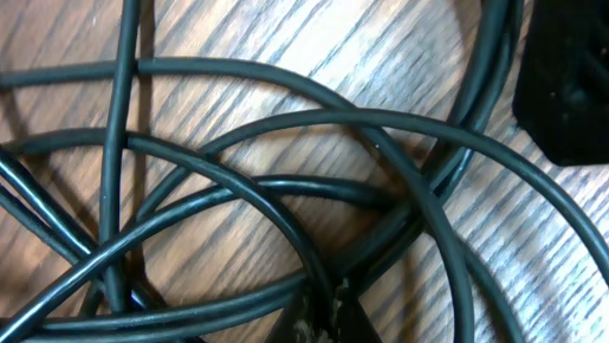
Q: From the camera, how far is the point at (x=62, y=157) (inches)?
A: It's roughly 4.4 in from the lens.
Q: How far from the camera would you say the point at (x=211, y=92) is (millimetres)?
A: 102 mm.
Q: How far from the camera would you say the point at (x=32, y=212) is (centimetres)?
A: Around 10.9 cm.
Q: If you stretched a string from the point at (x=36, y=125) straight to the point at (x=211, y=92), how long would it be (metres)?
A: That's roughly 0.051 m.
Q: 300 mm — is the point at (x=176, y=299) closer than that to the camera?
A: Yes
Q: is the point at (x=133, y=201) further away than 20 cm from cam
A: No
